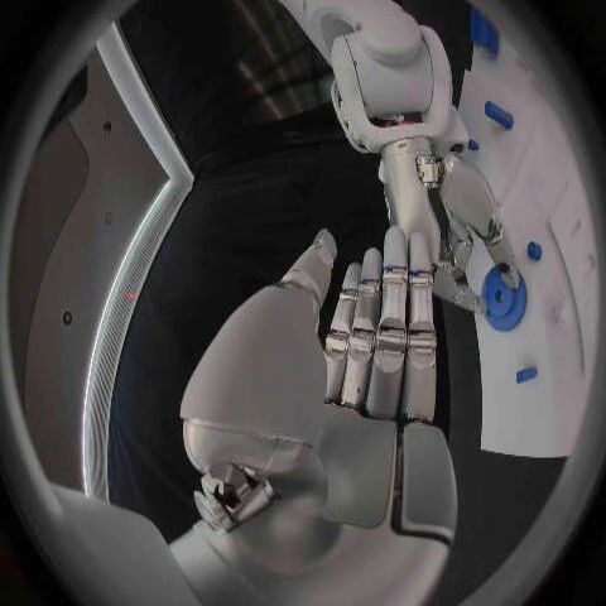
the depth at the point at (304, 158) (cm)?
111
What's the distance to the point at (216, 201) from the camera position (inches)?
43
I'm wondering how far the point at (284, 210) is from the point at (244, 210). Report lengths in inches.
11
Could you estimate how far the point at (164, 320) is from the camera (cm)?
75
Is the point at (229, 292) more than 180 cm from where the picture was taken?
no
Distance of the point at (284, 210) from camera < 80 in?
yes
